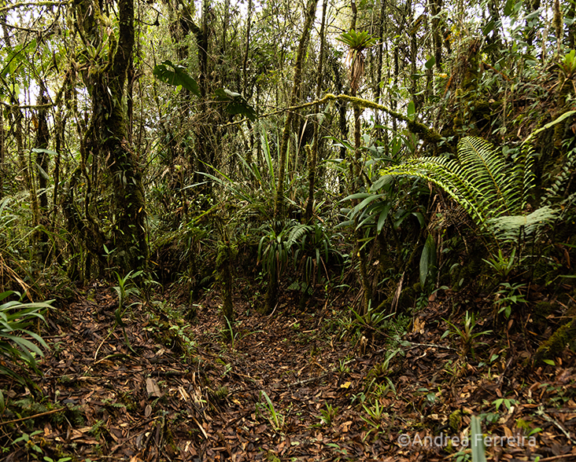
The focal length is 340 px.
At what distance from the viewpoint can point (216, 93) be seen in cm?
391

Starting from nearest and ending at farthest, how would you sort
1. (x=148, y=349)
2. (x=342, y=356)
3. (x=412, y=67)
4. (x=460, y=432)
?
1. (x=460, y=432)
2. (x=148, y=349)
3. (x=342, y=356)
4. (x=412, y=67)

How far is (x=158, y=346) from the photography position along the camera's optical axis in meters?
2.28

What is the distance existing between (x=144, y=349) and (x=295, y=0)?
15.9ft

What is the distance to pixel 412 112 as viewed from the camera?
10.2 feet

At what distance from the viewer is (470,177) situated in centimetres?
241

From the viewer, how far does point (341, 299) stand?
11.0 ft

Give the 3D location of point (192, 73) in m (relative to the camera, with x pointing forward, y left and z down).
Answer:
(4.99, 1.42, -2.34)

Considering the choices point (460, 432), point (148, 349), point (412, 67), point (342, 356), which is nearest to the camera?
point (460, 432)

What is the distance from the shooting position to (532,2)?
2.74m

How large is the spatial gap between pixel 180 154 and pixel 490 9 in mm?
3934

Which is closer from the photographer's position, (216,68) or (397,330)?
(397,330)

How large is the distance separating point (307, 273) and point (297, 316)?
456 mm

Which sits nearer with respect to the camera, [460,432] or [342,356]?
[460,432]

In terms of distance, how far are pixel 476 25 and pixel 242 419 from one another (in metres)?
4.02

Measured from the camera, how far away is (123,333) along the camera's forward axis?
223cm

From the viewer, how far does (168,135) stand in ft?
15.5

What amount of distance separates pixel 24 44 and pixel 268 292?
9.86 feet

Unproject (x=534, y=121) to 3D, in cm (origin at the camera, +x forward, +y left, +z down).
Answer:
(236, -173, -77)

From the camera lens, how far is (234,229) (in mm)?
4082

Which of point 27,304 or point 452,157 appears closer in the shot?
point 27,304

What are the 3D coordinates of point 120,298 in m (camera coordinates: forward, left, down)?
(2.22, 1.10, 0.45)

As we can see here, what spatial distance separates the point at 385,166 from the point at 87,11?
9.24 feet
